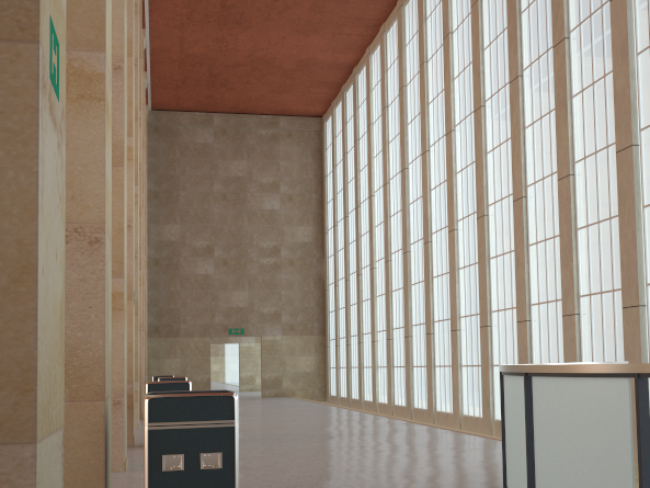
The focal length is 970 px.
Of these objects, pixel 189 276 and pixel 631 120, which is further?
pixel 189 276

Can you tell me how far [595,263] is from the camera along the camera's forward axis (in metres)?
22.7

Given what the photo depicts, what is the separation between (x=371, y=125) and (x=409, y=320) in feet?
38.5

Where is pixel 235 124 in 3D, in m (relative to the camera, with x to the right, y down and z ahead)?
(-5.41, -7.26, 60.32)

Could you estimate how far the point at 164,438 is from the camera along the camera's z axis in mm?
11080

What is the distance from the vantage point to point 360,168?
50.3 meters

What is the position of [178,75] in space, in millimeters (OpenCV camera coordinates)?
(-7692, -8897, 52704)

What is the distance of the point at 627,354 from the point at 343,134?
115 ft

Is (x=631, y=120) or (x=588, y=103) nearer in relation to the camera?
(x=631, y=120)

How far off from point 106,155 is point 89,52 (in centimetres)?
122

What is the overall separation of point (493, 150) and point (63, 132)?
24567 mm

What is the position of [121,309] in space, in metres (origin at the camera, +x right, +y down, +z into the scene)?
(-3.70, 1.21, 18.09)

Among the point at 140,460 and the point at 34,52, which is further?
the point at 140,460

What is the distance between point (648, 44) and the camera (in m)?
20.4

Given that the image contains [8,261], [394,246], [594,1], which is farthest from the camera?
[394,246]

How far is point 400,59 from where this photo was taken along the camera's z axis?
41.4 metres

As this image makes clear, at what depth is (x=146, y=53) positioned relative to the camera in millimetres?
49121

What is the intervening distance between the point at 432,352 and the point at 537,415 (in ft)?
86.6

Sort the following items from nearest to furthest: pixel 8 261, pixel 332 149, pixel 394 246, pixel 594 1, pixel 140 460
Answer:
pixel 8 261 < pixel 140 460 < pixel 594 1 < pixel 394 246 < pixel 332 149

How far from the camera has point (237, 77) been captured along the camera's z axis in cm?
5306

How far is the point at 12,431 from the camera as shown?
4990 millimetres

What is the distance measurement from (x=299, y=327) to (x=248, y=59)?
17422mm

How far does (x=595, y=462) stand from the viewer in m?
8.58
